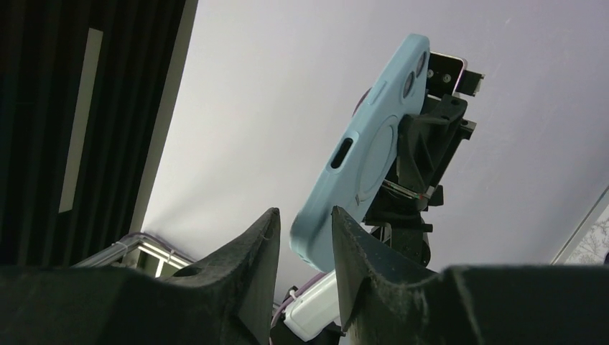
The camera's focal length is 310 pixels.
Find the distance between the spot at pixel (x=551, y=120) and the camera. [centimeters] 61.5 centimetres.
Find the distance between the spot at pixel (x=52, y=70) and the camera. [centimeters] 159.4 centimetres.
Find the distance between the spot at pixel (x=13, y=97) and the camera. [centimeters] 146.9 centimetres.
Find the distance between the spot at pixel (x=536, y=170) and the camera. [centimeters] 64.1 centimetres.
